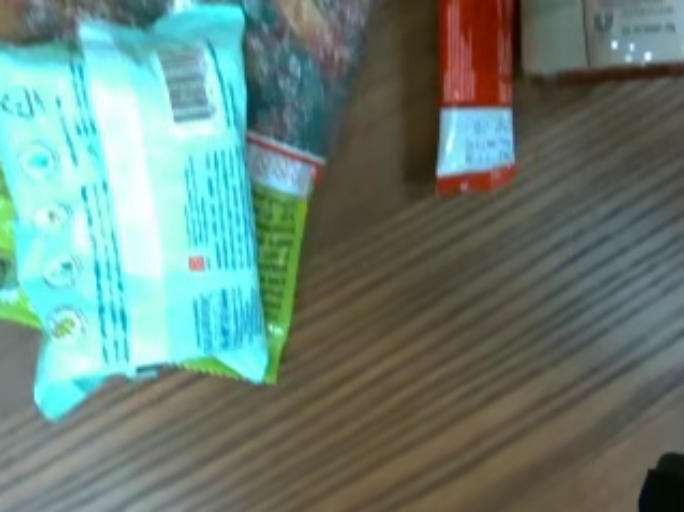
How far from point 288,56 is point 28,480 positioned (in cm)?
18.2

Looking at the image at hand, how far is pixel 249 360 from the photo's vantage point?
0.251 meters

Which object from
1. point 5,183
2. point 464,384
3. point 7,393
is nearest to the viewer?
point 5,183

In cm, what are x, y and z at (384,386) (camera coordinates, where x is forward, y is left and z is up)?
(28.7, -1.7, -5.3)

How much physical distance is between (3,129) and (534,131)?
19.8 centimetres

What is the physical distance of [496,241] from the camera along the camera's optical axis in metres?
0.289

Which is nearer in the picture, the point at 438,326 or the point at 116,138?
the point at 116,138

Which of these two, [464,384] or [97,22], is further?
[464,384]

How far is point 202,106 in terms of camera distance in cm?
20.5

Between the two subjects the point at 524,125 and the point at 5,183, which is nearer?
the point at 5,183

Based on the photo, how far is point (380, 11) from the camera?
26.0 centimetres

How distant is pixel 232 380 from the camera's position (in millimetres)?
269

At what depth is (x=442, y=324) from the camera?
0.950 ft

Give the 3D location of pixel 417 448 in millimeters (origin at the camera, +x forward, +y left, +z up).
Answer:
(297, -31, -81)

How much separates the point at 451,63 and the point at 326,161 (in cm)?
5.8

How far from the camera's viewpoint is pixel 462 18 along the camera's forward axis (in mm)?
255

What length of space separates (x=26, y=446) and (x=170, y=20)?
0.163 metres

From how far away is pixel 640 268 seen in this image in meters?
0.311

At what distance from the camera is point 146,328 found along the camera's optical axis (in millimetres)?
220

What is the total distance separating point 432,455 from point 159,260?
0.150m

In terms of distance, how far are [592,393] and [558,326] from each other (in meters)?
0.038

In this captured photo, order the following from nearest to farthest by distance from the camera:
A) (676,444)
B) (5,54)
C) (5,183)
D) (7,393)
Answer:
(5,54) → (5,183) → (7,393) → (676,444)

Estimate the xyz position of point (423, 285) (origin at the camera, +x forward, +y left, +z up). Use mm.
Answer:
(284, -32, -12)
